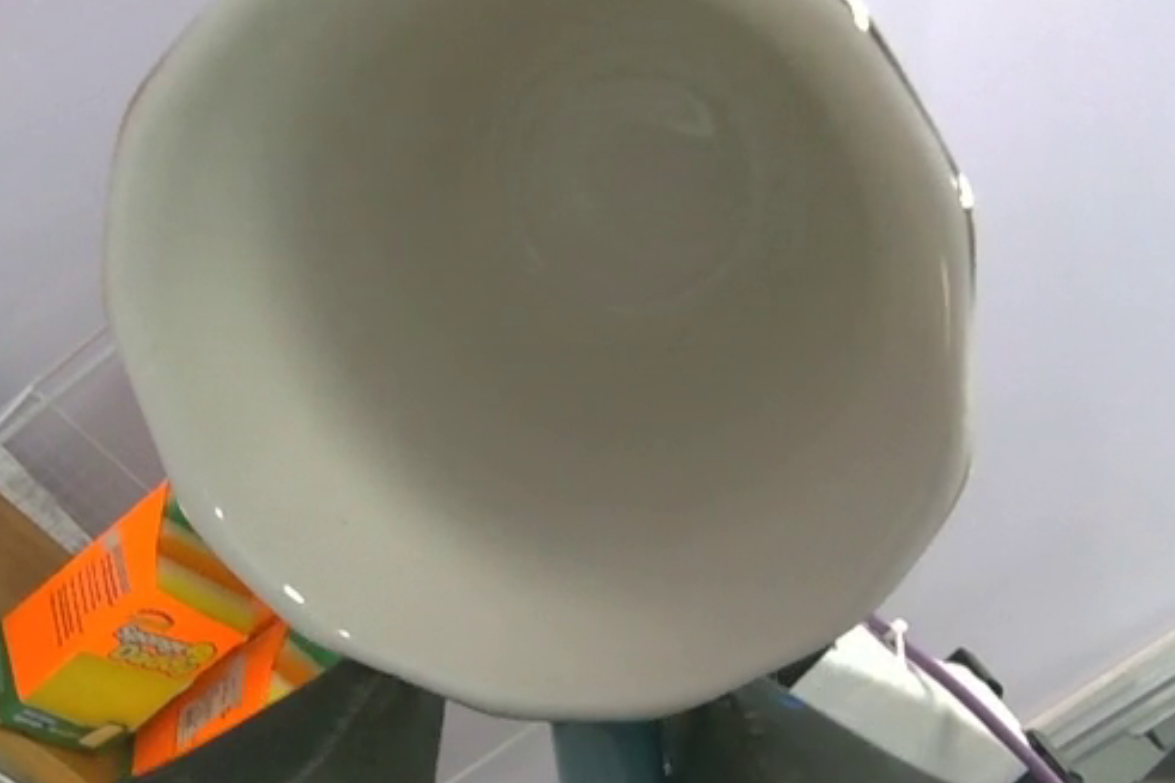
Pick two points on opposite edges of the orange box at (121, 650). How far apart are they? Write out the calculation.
Actual span ~ 9.2 cm
Edges: (59, 573), (164, 703)
Apparent span = sqrt((164 - 59)**2 + (703 - 573)**2) = 167 px
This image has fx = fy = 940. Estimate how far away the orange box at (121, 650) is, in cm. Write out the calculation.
Depth = focal length * actual span / apparent span = 940 * 9.2 / 167 = 51.8 cm
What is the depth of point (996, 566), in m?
0.81
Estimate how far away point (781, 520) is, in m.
0.10
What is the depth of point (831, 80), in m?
0.08
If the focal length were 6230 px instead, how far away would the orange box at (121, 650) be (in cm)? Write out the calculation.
Depth = focal length * actual span / apparent span = 6230 * 9.2 / 167 = 343.2 cm
